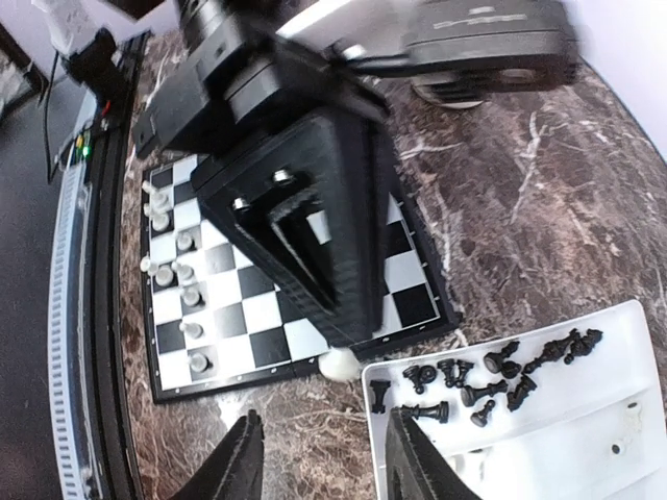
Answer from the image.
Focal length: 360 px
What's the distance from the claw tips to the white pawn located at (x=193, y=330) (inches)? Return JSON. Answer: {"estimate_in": 9.5}
